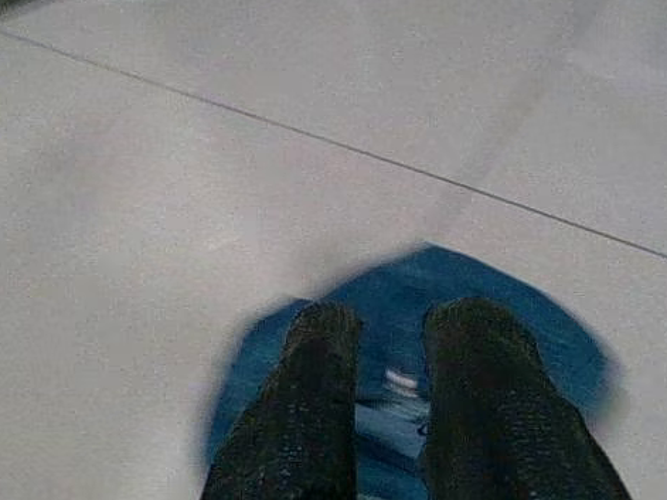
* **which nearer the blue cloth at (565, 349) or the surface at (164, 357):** The blue cloth at (565, 349).
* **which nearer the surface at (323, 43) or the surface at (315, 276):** The surface at (315, 276).
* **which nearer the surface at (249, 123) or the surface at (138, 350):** The surface at (138, 350).
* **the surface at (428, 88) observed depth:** 0.840 m.
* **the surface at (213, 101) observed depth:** 0.894 m.
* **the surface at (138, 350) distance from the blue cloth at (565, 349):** 0.450 m.
